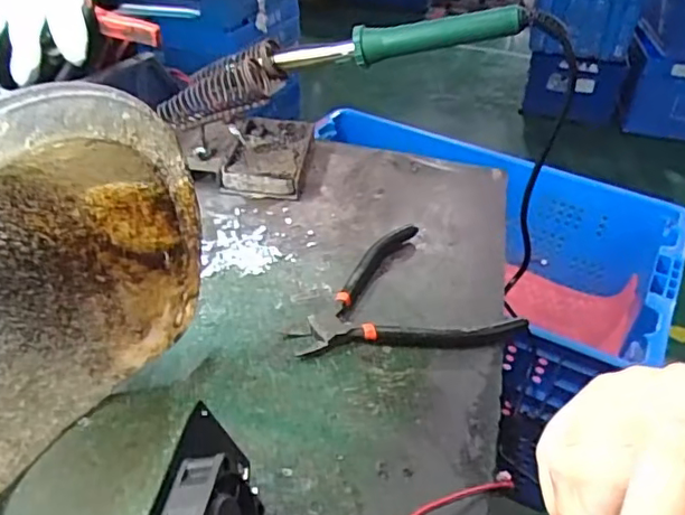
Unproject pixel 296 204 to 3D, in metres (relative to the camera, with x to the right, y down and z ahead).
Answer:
(-0.039, -0.044, 0.528)

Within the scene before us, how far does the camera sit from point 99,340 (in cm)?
34.6

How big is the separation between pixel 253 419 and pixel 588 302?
0.849 metres

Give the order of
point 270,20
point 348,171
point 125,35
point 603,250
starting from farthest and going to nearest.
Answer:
point 270,20 → point 603,250 → point 348,171 → point 125,35

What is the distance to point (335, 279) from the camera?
45.4 centimetres

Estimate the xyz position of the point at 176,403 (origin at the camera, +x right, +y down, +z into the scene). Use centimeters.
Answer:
(-9.1, 8.0, 34.7)

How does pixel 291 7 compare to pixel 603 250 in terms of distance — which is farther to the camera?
pixel 291 7

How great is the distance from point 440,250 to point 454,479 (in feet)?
0.701

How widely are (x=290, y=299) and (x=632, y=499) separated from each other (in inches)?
10.81

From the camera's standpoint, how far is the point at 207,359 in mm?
378

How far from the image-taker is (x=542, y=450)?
24.9cm

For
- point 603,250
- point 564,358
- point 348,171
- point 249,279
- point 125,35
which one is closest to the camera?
point 249,279

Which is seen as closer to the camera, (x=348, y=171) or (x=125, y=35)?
(x=125, y=35)

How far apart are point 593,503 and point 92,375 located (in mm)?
258

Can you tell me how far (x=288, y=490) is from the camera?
12.23 inches

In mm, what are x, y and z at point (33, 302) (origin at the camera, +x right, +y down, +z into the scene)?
(-166, 24, 341)

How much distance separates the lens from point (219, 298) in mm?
425

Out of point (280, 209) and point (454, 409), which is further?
point (280, 209)

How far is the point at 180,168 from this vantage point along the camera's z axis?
1.015 ft

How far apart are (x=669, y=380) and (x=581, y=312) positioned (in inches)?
33.40

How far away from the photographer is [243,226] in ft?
1.623

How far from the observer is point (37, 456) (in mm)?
316

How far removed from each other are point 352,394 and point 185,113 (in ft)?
0.903
